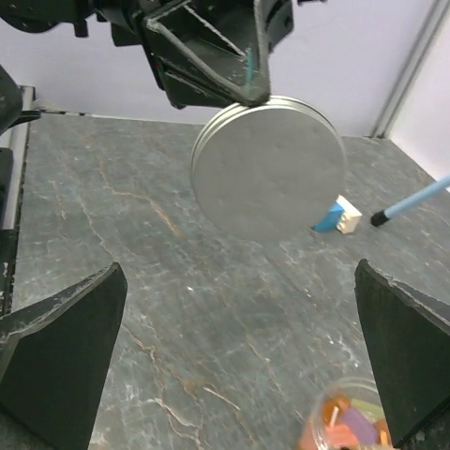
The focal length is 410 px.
The gripper needs to line up with the jar near (346, 422); what side-to-side move does that take?
[A] right by 3.0 inches
[B] left by 3.0 inches
A
Teleop check — nudging the hand 6.4 inches forward, would it still be short of the metal lid near (269, 150)?
[A] Yes
[B] No
B
What's the left-right separation from the fingertips to the metal lid near (269, 150)?
right by 0.6 inches
